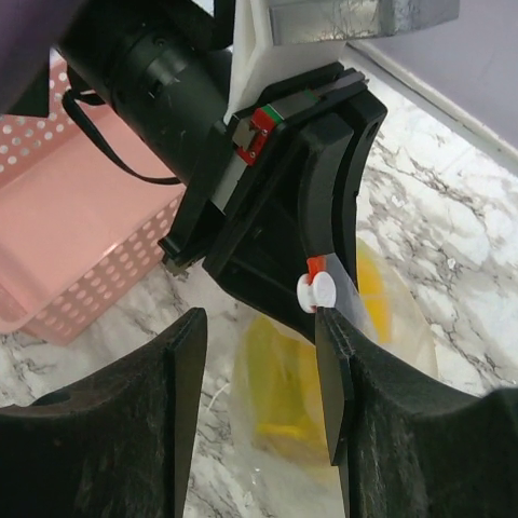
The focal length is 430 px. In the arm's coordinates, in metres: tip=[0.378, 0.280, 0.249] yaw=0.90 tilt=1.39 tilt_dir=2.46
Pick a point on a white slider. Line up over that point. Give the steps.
White slider: pixel (315, 296)
Where the gripper would land: (261, 418)
Gap right in the image ≈ 0.021 m
Gap up in the image ≈ 0.013 m
Image right, in the arm's axes = (cos(yaw), sin(yaw)) = (cos(0.90), sin(0.90)) = (0.622, 0.783)
Image up, in the arm's axes = (-sin(yaw), cos(yaw)) = (-0.783, 0.622)
Move = gap right × image right + gap up × image up = 0.021 × (0.622, 0.783) + 0.013 × (-0.783, 0.622) = (0.003, 0.025) m
Target = tip + move = (0.378, 0.280) + (0.003, 0.025) = (0.381, 0.305) m
Distance to move = √(0.003² + 0.025²) = 0.025 m
Lined up before moving (within 0.02 m)? 0.025 ≥ 0.02, so no
